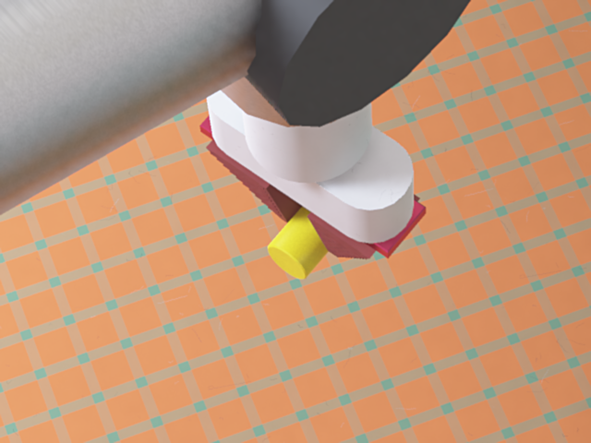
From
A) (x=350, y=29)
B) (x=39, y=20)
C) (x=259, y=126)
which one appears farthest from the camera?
(x=259, y=126)

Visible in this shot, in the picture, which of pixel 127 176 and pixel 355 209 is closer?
pixel 355 209

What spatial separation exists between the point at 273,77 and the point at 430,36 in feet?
0.229

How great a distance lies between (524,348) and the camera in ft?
3.612

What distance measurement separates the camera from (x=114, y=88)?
2.225 feet

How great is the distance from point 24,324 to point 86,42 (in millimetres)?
454

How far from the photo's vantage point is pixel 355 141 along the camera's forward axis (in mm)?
838

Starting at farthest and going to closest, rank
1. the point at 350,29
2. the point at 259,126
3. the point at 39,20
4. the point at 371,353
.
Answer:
the point at 371,353, the point at 259,126, the point at 350,29, the point at 39,20

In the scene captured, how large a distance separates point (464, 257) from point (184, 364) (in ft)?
0.468

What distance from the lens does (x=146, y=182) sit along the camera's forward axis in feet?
3.748

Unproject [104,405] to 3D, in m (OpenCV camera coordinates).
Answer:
(-0.088, 0.085, 1.090)

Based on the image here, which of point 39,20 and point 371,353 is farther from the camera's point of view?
point 371,353

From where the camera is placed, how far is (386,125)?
115.5 cm

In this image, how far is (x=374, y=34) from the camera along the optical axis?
2.386 ft

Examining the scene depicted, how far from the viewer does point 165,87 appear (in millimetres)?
692

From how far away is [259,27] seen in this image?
0.706 metres

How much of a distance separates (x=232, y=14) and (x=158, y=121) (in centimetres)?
3.9

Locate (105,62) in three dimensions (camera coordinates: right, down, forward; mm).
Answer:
(-54, -45, 675)

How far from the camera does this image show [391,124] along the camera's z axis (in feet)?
3.791

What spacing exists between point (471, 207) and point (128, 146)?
169 millimetres

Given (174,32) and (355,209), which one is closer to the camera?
(174,32)

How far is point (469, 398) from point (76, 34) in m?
0.463

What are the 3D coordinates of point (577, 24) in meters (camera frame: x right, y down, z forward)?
(0.141, -0.098, 1.180)
